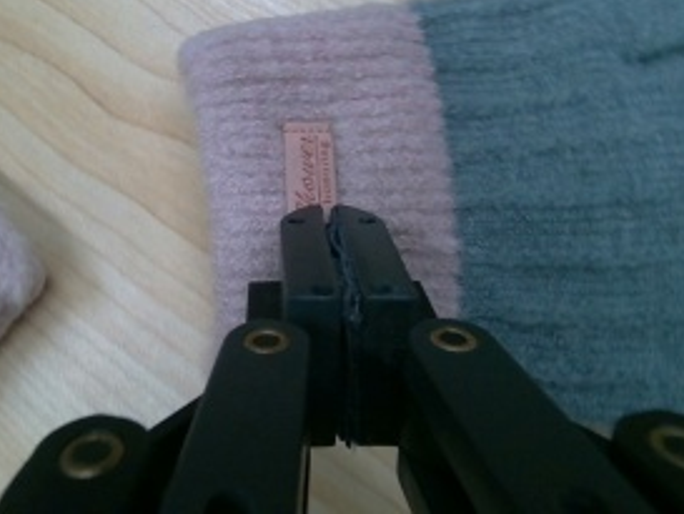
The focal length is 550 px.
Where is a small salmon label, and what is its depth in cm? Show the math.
Location: (306, 134)
Opposite edges: (308, 123), (311, 203)
Size in pixels = sqrt((311 - 308)^2 + (203 - 123)^2) = 80 px
True size: about 1.6 cm
Distance = focal length * true size / size in pixels = 550 * 1.6 / 80 = 11.0 cm
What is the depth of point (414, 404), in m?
0.07
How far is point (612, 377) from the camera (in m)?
0.09
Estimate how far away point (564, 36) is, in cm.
11.0
